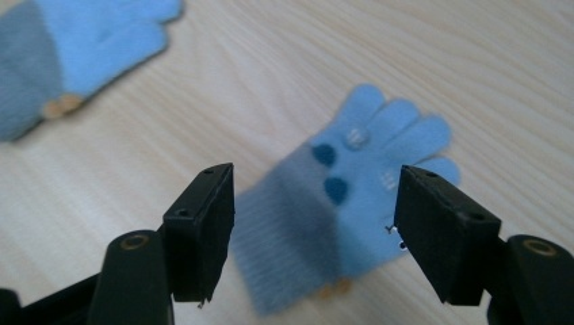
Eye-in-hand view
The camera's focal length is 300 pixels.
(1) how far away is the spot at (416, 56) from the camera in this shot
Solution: 18.2 centimeters
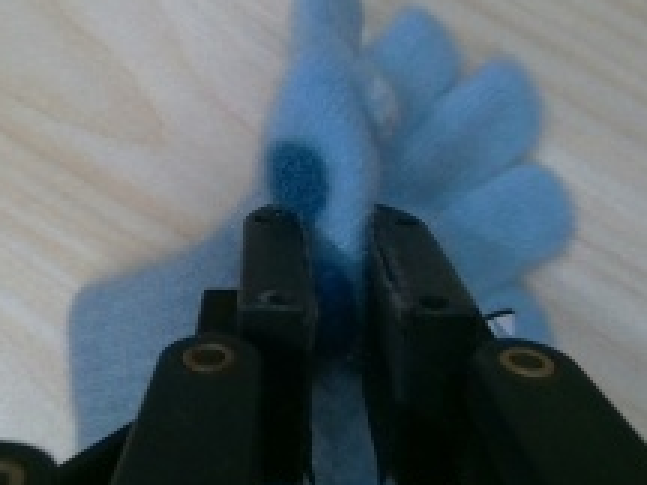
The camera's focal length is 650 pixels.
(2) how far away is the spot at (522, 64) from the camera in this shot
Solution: 14.4 centimeters
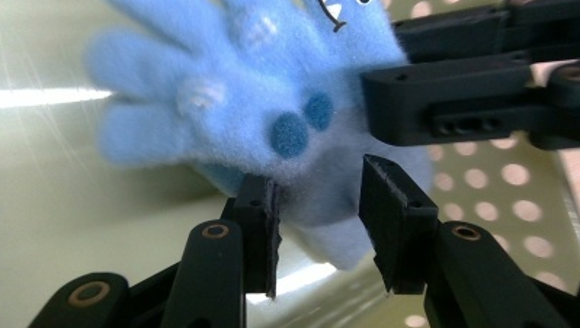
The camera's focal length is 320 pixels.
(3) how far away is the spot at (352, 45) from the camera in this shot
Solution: 8.6 centimeters
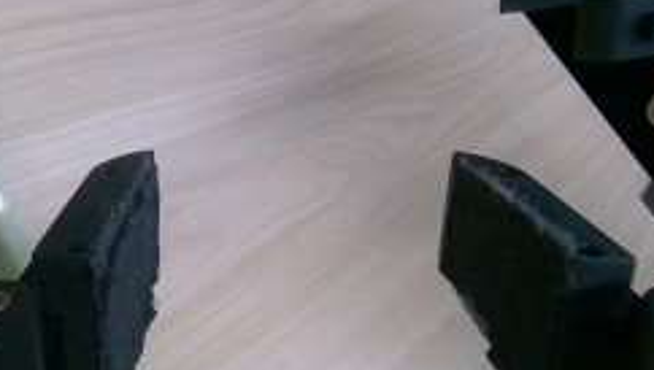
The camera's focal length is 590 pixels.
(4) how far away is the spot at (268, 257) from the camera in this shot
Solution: 28.7 centimeters
